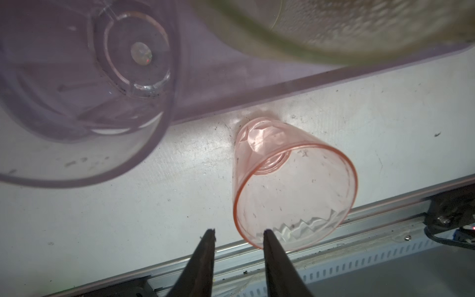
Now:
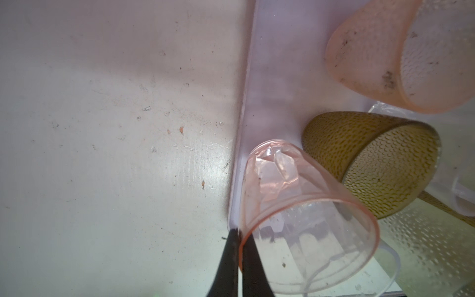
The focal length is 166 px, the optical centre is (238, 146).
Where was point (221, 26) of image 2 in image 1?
out of view
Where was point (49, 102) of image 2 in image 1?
out of view
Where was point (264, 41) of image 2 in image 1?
out of view
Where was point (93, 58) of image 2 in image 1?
out of view
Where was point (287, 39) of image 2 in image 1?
out of view
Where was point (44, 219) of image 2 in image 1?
out of view
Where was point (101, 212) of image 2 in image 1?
out of view
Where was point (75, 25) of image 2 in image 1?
out of view
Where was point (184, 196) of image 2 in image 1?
out of view
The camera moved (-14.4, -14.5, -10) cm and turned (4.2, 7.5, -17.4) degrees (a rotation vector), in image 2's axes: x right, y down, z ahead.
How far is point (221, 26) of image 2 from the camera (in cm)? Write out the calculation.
Match in image 1: out of view, so can't triangulate
Depth ≈ 13.4 cm
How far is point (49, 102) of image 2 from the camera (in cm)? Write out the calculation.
Match in image 1: out of view, so can't triangulate
Depth ≈ 13.9 cm
